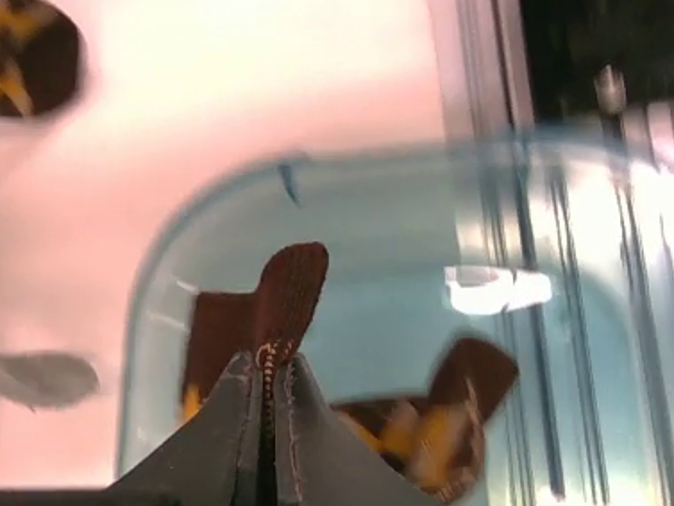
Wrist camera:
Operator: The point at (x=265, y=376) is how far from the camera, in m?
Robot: Looks like 0.127 m.
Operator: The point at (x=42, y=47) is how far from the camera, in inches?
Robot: It's 16.3 in away.
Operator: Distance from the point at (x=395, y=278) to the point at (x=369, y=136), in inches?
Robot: About 3.3 in.
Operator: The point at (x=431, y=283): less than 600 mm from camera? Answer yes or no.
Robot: yes
